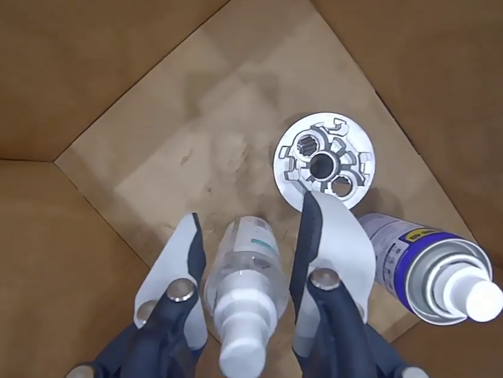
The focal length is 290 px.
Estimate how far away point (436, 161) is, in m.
0.21
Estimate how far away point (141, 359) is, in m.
0.07
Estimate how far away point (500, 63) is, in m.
0.12
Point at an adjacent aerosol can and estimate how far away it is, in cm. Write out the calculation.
Location: (413, 270)
Endpoints: (416, 316), (440, 231)
Apparent span = sqrt((440 - 416)**2 + (316 - 231)**2) = 88 px
Physical span ~ 4.3 cm
Distance = focal length * physical span / apparent span = 290 * 4.3 / 88 = 14.2 cm
